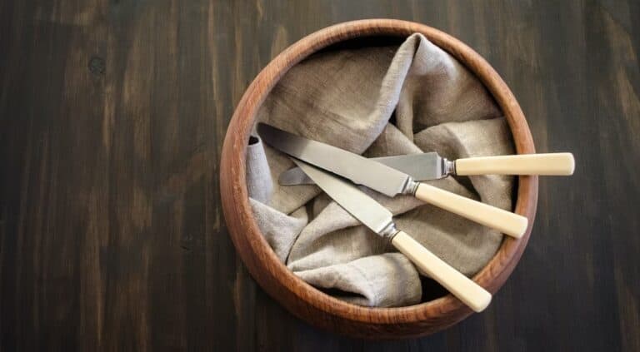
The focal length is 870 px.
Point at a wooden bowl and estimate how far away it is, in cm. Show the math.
Position in the image: (300, 289)
Endpoints: (345, 334), (380, 19)
Size in pixels = √((380 - 345)² + (334 - 19)²) = 317 px
Actual size ≈ 23.6 cm
Depth = focal length × actual size / size in pixels = 870 × 23.6 / 317 = 64.8 cm
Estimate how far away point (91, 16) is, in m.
0.85
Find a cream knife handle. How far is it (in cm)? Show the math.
Position in the image: (517, 165)
Endpoints: (456, 166), (574, 163)
Size in pixels = √((574 - 456)² + (166 - 163)²) = 118 px
Actual size ≈ 8.7 cm
Depth = focal length × actual size / size in pixels = 870 × 8.7 / 118 = 64.1 cm
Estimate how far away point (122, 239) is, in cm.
80.5
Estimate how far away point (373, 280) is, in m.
0.66
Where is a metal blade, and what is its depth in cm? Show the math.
Position in the image: (399, 163)
Endpoints: (277, 180), (449, 161)
Size in pixels = √((449 - 277)² + (180 - 161)²) = 173 px
Actual size ≈ 13.7 cm
Depth = focal length × actual size / size in pixels = 870 × 13.7 / 173 = 68.9 cm
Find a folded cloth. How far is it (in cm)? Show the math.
Position in the image: (379, 126)
Endpoints: (322, 289), (432, 44)
Size in pixels = √((432 - 322)² + (289 - 44)²) = 269 px
Actual size ≈ 21.8 cm
Depth = focal length × actual size / size in pixels = 870 × 21.8 / 269 = 70.5 cm
